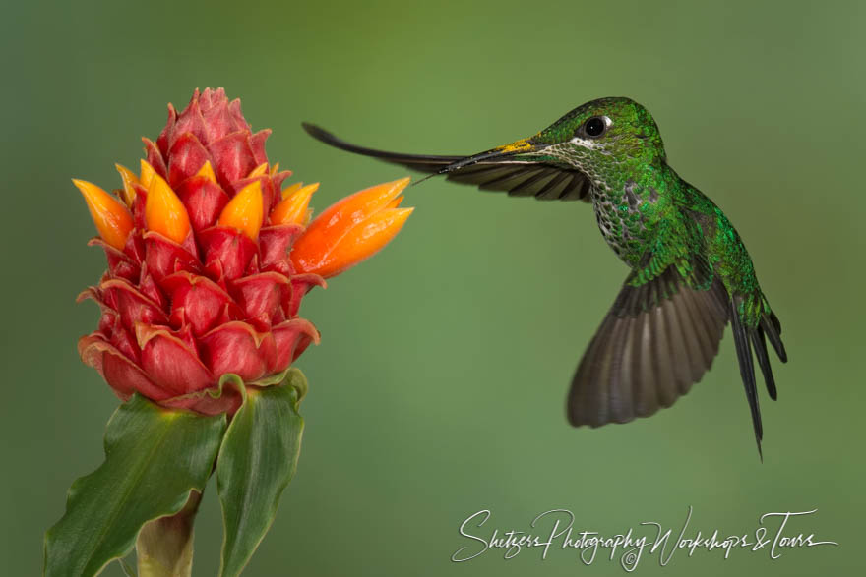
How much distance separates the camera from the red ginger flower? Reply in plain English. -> About 34.3 cm.
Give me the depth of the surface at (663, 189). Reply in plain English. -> Somewhere near 40.6 cm.
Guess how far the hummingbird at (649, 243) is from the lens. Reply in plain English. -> Looks like 40.6 cm.
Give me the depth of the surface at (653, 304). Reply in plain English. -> The depth is 40.4 cm.
